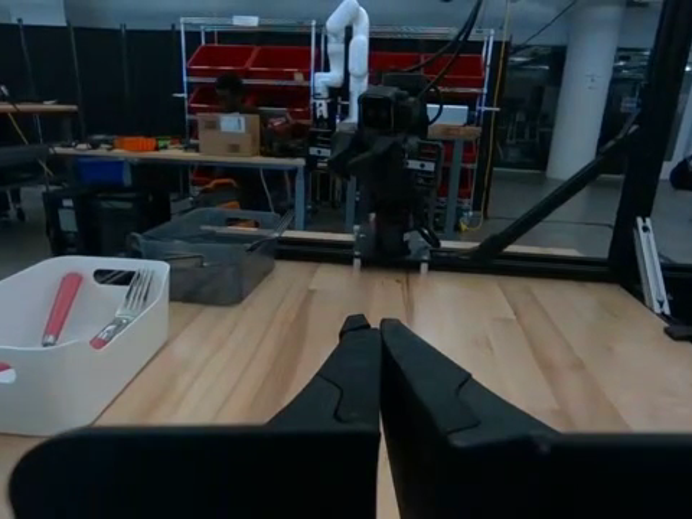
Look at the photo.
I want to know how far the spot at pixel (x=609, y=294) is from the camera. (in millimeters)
679 millimeters

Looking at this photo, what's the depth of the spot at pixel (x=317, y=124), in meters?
3.079 meters

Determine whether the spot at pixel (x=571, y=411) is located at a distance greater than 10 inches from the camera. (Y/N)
Y

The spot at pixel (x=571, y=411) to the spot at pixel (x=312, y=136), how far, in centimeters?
270.6 centimeters

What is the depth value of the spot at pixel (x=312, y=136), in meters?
2.924 meters

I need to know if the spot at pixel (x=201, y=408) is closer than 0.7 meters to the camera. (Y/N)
Y

